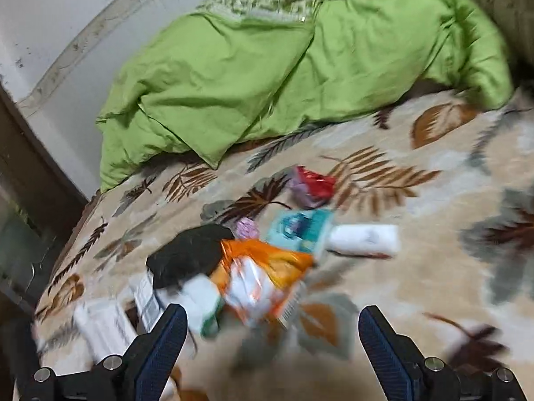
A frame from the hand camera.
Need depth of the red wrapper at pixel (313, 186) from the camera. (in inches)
11.7 inches

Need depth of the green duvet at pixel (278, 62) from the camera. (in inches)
17.2 inches

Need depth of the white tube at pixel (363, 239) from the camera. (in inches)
9.4 inches

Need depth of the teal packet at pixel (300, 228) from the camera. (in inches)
10.7 inches

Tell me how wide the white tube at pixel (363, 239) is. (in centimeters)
3.1 centimeters

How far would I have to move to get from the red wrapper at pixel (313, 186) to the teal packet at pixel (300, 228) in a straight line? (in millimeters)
57 millimeters

